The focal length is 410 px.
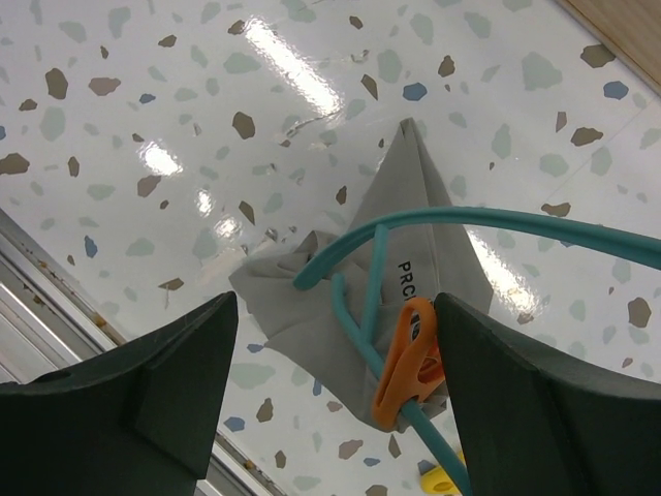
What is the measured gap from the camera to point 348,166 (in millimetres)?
278

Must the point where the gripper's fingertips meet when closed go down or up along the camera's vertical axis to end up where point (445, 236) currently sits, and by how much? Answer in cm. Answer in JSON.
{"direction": "up", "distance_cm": 3.0}

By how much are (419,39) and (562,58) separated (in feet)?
0.310

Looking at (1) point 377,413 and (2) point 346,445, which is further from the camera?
(2) point 346,445

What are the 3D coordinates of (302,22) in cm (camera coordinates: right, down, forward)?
(-2.5, -15.5, 27.0)

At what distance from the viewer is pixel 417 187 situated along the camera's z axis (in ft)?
0.888

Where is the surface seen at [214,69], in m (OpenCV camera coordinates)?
(-0.085, -0.126, 0.276)

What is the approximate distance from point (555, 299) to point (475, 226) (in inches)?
2.96

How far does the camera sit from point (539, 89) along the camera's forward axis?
0.267 meters

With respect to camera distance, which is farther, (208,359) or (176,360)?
(208,359)

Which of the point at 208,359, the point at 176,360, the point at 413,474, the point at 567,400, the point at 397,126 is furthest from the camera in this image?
the point at 413,474

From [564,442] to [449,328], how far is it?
66 millimetres

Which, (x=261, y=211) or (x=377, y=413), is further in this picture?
(x=261, y=211)

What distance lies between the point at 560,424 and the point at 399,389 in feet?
0.280

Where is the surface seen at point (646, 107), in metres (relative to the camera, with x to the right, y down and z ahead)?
(0.203, -0.097, 0.265)

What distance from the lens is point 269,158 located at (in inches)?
11.00

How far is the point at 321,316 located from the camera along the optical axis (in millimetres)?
263

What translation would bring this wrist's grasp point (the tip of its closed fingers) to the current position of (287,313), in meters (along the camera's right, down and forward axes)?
(-0.034, 0.023, 0.131)

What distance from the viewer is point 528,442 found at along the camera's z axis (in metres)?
0.076

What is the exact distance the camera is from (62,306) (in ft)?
0.974

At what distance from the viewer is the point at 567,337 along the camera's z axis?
0.924 feet

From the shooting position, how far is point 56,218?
29.1cm

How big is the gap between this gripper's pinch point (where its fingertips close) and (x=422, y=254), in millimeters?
103

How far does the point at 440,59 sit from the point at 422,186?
0.279 ft

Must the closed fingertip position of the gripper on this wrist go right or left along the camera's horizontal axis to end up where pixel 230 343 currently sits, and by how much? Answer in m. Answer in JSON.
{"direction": "left", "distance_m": 0.036}

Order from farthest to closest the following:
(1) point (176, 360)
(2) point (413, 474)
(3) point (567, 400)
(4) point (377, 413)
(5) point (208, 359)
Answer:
(2) point (413, 474) > (4) point (377, 413) > (5) point (208, 359) > (1) point (176, 360) > (3) point (567, 400)

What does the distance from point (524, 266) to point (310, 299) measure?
14.8 centimetres
